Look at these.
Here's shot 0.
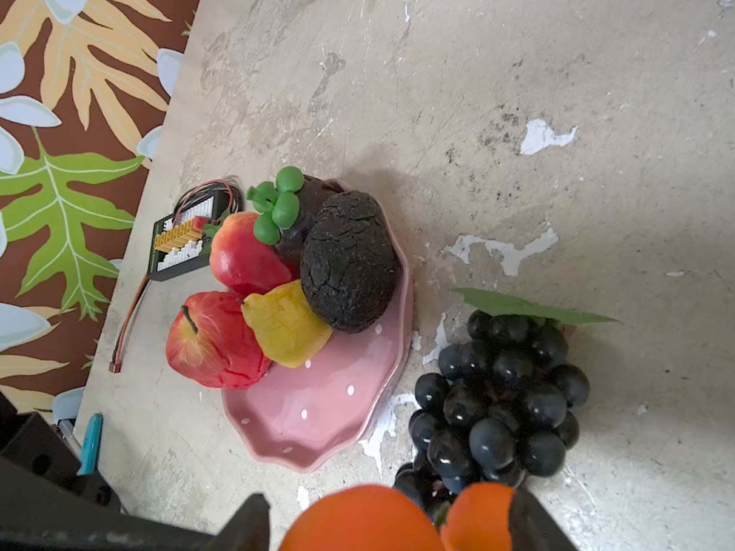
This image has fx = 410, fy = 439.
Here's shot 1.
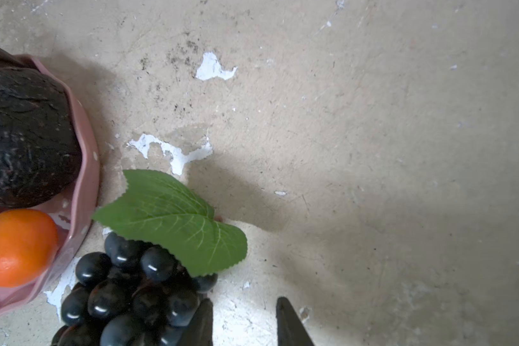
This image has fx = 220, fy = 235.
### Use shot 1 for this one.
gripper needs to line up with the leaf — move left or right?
left

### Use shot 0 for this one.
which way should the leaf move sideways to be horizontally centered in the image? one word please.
left

